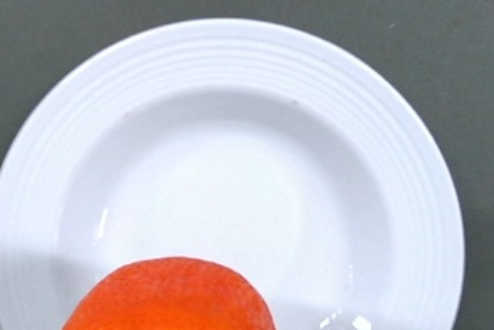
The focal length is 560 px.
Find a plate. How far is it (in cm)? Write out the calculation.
Pixel: (236, 143)
Opposite edges: (2, 166), (463, 243)
Size in the image = √((463 - 2)² + (243 - 166)²) = 467 px
Physical size ≈ 21.4 cm
Distance from the camera = focal length · physical size / size in the image = 560 · 21.4 / 467 = 25.7 cm
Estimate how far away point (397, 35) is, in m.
0.273
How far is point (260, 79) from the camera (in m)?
0.252
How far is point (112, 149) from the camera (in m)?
0.263
